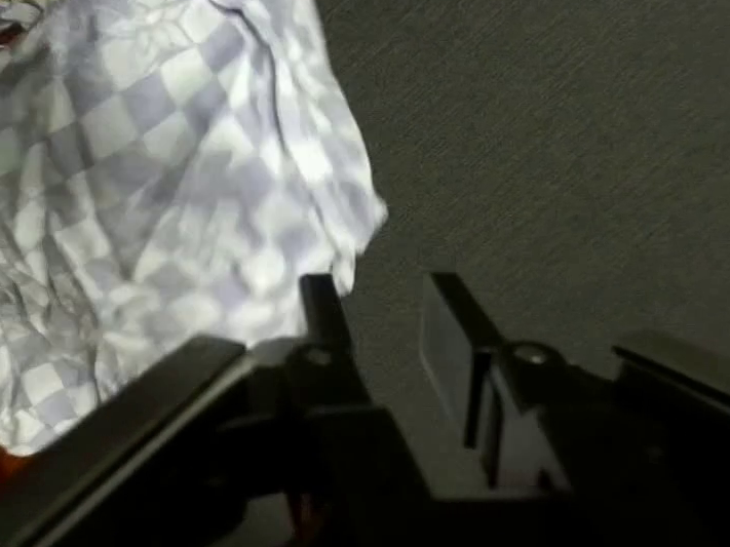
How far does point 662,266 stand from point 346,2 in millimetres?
768

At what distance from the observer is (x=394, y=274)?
131.1 centimetres

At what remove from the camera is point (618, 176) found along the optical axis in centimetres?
134.1

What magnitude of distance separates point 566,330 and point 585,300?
0.223 ft

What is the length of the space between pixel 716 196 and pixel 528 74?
443mm

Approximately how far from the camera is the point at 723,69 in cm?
130.2

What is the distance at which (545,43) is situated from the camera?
3.933 ft

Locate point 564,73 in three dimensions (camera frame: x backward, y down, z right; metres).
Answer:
(-1.228, -0.315, 0.308)

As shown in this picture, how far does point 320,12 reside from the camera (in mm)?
1079

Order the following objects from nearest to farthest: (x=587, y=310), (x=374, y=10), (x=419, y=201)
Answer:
(x=374, y=10) → (x=419, y=201) → (x=587, y=310)

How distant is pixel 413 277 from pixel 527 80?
369mm

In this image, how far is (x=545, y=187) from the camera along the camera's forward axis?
1.313 metres

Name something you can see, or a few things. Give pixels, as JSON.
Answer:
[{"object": "cloth", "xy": [136, 154]}]

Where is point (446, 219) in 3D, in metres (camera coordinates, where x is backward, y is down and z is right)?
(-1.285, -0.091, 0.132)

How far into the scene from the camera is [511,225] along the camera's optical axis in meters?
1.328

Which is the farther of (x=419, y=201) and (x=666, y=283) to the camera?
(x=666, y=283)

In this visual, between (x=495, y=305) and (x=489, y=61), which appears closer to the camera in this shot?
(x=489, y=61)

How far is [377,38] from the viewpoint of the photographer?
1119mm
